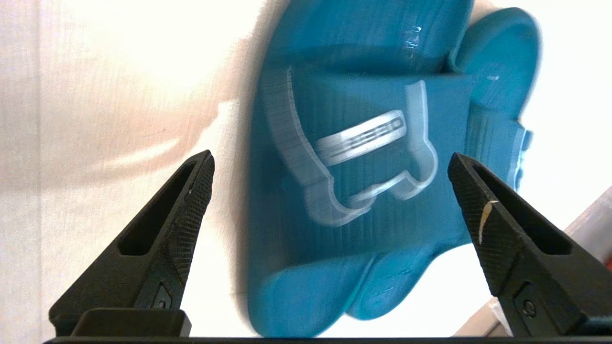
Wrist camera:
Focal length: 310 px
depth check: the point at (537, 193) beyond the point at (503, 156)? (yes/no)
=> yes
Please tell me whether the point at (547, 64) or the point at (537, 159) is farther from the camera.
=> the point at (537, 159)
Compute the depth of the point at (526, 105) in camera coordinates. Use meters.
=> 0.243 meters
How far away does the point at (549, 44) sit from the point where this was shot (meters)?
=> 0.212 meters
